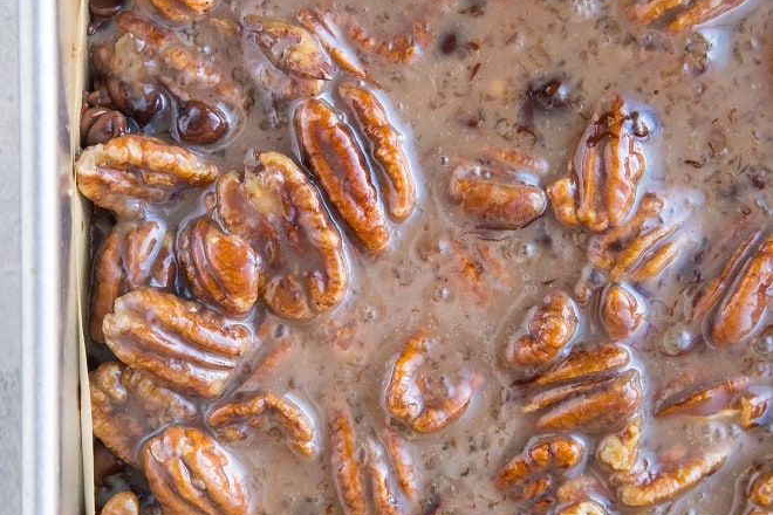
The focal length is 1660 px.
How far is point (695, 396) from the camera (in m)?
0.321
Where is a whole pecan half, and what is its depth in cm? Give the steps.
Position in the image: (286, 234)
Opposite edges: (251, 164), (323, 310)
Span in pixels = sqrt((323 - 251)**2 + (310 - 164)**2) = 163 px
True span ~ 3.1 cm
Distance = focal length * true span / span in pixels = 1660 * 3.1 / 163 = 31.6 cm
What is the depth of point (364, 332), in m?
0.323
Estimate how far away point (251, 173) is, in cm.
31.5
